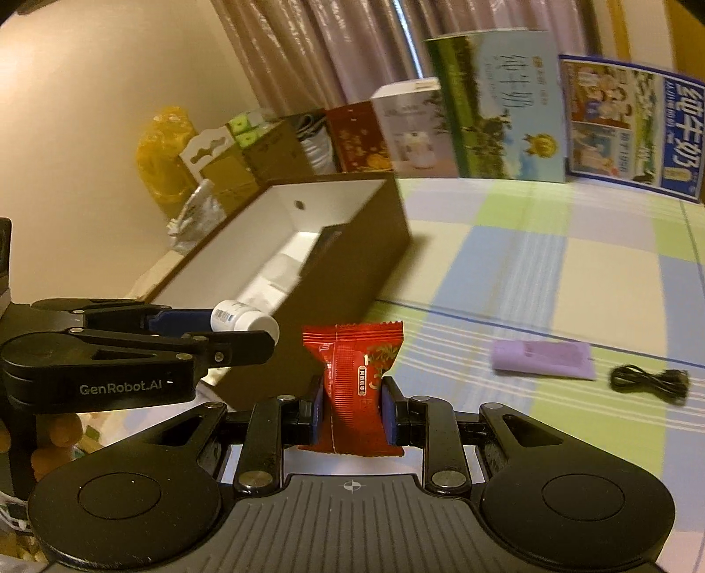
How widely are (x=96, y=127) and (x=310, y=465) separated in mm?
1696

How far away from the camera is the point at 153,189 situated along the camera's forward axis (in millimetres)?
1318

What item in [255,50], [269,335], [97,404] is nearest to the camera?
[97,404]

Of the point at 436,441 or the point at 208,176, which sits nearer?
the point at 436,441

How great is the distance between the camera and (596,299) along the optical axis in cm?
29.9

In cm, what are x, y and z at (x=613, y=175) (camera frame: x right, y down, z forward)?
(45.0, -22.4, 40.5)

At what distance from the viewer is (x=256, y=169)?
1.129m

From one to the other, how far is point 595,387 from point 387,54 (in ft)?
4.929

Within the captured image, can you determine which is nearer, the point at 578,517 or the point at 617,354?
the point at 578,517

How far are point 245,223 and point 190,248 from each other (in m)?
0.761

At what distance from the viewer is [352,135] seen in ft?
1.959

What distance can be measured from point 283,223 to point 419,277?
28.0cm

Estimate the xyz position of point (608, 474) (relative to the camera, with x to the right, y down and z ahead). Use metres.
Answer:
(0.054, 0.036, 0.047)

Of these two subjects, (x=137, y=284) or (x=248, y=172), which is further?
(x=137, y=284)

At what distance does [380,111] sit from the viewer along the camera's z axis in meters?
0.524

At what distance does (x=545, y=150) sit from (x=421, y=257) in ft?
0.958

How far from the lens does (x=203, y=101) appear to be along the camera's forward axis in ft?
4.692

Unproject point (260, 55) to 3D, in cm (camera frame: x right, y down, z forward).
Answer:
(-52.9, -141.2, 142.0)

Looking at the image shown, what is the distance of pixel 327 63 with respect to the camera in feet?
4.182

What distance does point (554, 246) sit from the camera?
1.225 ft

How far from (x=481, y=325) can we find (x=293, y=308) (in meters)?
0.198

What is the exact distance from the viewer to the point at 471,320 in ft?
1.133

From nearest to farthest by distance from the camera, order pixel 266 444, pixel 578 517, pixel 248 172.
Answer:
pixel 578 517 < pixel 266 444 < pixel 248 172
